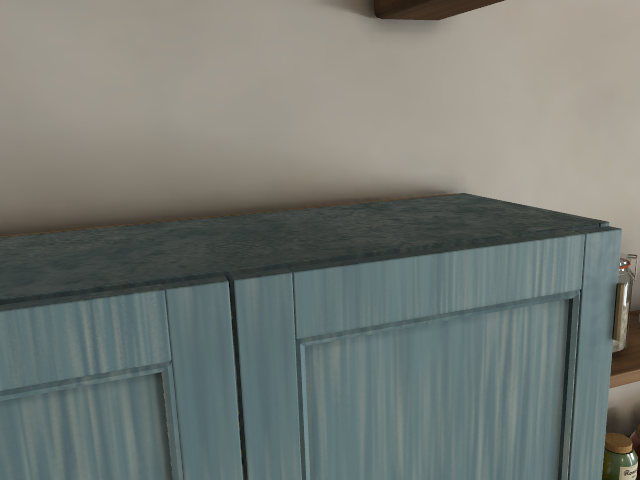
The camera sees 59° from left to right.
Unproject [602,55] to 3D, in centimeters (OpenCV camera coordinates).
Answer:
(50.2, -32.8, 101.3)

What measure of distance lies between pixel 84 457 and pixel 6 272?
18.9 centimetres

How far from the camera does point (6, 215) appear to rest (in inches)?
28.75

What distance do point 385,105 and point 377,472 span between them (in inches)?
21.06

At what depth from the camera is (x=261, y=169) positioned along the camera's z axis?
83.5cm

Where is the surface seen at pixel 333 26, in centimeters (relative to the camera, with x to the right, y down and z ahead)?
(2.0, -31.2, 83.2)

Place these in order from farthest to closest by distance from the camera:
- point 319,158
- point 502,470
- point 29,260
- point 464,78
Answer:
point 464,78, point 319,158, point 502,470, point 29,260

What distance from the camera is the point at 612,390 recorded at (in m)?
1.19

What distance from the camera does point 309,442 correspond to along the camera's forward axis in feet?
1.88

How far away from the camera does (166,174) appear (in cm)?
79.0

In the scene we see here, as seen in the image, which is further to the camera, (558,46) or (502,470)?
(558,46)

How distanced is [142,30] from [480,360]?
0.59 metres

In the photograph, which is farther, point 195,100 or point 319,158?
point 319,158

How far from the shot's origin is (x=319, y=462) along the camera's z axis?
1.912 ft

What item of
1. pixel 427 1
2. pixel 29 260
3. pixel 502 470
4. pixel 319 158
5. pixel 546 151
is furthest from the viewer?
pixel 546 151

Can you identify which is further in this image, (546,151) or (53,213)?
(546,151)

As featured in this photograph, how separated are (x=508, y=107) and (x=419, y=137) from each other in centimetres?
17.6

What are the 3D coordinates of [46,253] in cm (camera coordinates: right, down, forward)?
(-29.5, 1.5, 61.5)

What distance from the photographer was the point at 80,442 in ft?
1.62

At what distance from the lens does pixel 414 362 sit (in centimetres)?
60.0

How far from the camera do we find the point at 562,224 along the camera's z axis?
67.0 centimetres

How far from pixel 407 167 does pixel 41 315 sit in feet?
2.02

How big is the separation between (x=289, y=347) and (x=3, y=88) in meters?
0.49
